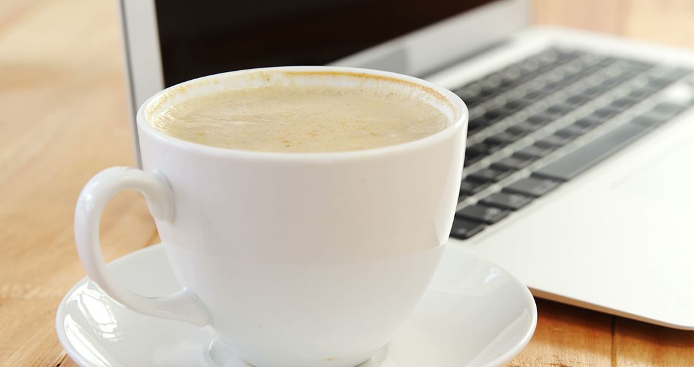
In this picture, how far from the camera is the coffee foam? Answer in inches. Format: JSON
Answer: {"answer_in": 17.4}
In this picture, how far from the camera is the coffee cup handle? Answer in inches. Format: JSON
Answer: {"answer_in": 15.3}
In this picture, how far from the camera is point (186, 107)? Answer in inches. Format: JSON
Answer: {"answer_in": 17.2}
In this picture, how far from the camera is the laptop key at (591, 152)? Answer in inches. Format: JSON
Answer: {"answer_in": 23.9}
